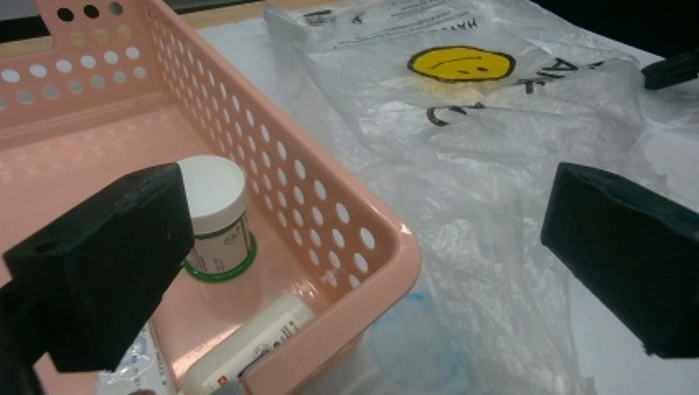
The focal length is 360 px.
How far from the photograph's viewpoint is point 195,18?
1.446 ft

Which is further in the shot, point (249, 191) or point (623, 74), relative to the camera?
point (623, 74)

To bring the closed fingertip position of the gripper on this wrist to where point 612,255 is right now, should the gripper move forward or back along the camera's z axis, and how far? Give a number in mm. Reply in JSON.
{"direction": "back", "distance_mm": 42}

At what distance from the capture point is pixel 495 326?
0.611ft

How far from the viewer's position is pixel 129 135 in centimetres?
26.0

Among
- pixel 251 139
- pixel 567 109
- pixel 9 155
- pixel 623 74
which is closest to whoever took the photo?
pixel 251 139

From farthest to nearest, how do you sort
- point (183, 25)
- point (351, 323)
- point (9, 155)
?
1. point (9, 155)
2. point (183, 25)
3. point (351, 323)

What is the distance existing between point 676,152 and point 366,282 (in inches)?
13.48

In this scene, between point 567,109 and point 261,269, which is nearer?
point 261,269

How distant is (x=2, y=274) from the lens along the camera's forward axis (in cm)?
18.1

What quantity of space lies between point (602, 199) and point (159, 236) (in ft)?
0.284

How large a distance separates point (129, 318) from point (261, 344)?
8.5 centimetres

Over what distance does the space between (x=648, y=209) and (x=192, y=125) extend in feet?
0.908

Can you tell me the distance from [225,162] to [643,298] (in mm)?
161

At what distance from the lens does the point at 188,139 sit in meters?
0.263

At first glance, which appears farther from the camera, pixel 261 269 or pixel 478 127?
pixel 478 127

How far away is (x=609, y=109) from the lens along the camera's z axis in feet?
1.104

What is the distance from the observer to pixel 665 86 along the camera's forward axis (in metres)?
0.360

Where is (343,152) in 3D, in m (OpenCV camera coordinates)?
(-0.005, -0.035, 0.271)

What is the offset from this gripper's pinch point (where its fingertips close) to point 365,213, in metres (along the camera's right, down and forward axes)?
(0.001, 0.010, 0.020)

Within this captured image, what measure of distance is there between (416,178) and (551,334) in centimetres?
12.5

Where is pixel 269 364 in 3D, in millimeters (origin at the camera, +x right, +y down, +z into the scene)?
(-20, 41, 87)

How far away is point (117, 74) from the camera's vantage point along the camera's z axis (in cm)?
27.0

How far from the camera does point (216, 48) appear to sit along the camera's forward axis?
1.200 feet

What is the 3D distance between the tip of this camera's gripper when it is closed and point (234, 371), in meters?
0.089

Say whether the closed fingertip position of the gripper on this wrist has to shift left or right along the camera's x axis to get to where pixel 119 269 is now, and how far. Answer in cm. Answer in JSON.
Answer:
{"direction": "left", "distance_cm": 4.5}

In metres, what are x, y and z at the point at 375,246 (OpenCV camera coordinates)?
(0.009, 0.017, 0.130)
